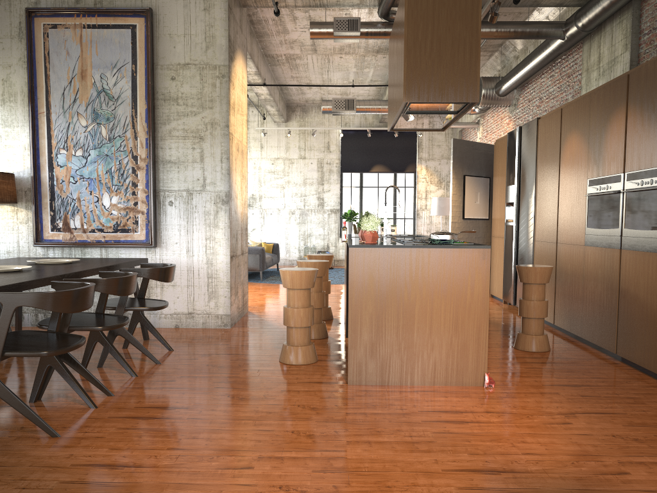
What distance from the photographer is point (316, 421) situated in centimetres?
417

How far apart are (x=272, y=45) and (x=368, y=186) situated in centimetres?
725

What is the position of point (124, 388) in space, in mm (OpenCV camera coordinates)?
(-1781, 1078, 4955)

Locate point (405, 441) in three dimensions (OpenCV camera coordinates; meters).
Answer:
(0.52, 1.18, 3.80)

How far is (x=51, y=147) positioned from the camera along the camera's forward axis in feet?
24.8

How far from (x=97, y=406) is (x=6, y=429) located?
26.3 inches

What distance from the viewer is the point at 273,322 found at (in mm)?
8231

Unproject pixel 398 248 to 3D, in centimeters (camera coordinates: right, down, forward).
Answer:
(62, -14, 501)

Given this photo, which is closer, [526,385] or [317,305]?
[526,385]

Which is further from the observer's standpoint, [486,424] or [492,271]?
[492,271]

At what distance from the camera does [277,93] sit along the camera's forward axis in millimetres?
15889

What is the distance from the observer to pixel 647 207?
18.0 feet

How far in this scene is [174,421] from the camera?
13.6 feet

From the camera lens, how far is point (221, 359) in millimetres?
6007

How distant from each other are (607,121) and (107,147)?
615 centimetres

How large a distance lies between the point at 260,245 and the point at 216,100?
6.84 m

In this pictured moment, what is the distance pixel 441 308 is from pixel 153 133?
4.62 m

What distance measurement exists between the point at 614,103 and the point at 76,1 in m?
6.77

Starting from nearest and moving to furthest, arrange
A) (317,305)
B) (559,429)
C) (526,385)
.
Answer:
(559,429), (526,385), (317,305)

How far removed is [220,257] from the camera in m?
7.69

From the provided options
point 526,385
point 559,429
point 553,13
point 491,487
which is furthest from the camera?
point 553,13

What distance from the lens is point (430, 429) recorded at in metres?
4.02

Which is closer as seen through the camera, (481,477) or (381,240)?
(481,477)
